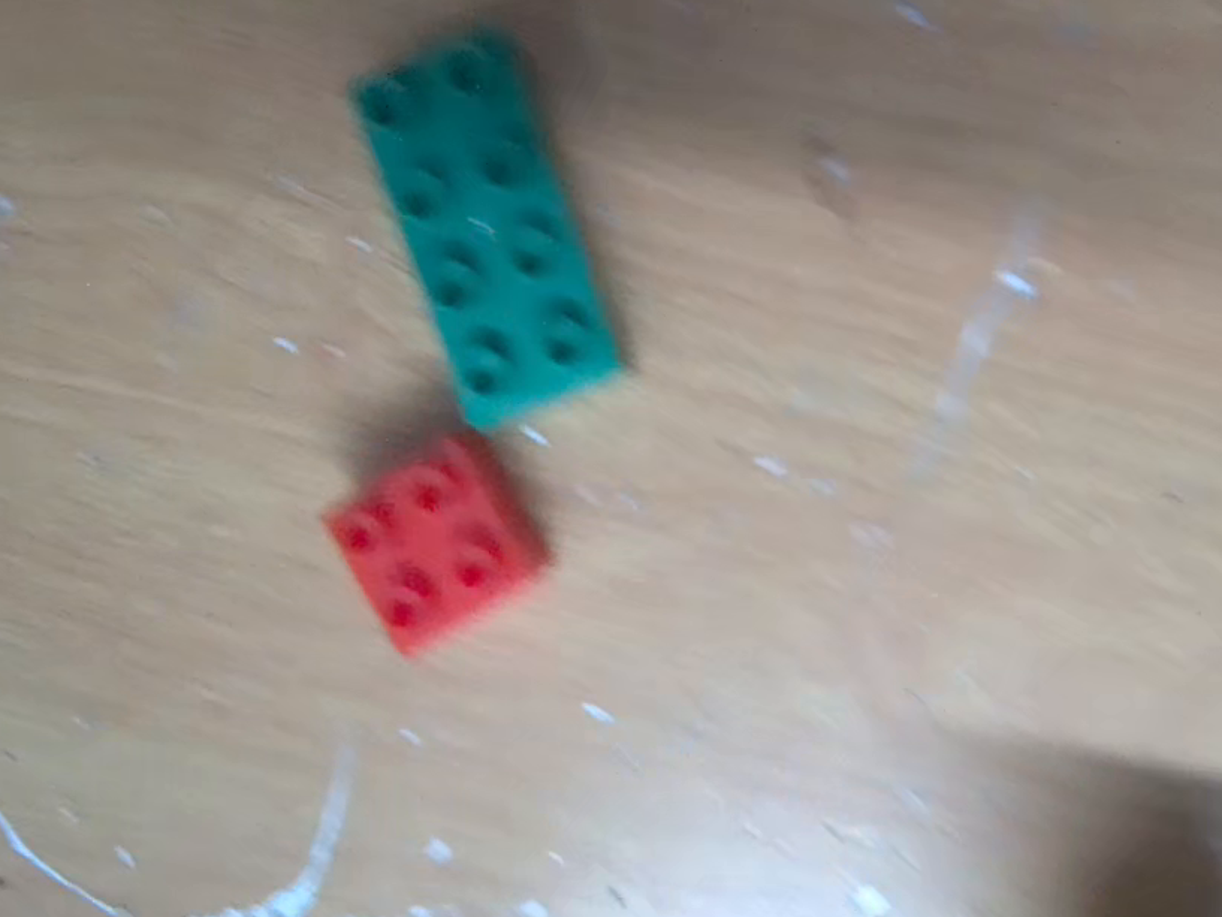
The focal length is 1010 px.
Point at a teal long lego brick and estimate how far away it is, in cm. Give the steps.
Pixel: (450, 111)
Endpoints: (412, 254), (567, 201)
Span in the image = √((567 − 412)² + (254 − 201)²) = 164 px
True span ≈ 3.2 cm
Distance from the camera = focal length × true span / span in the image = 1010 × 3.2 / 164 = 19.7 cm
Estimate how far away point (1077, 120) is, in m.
0.20
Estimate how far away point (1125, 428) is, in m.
0.21
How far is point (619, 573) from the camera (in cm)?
21.9
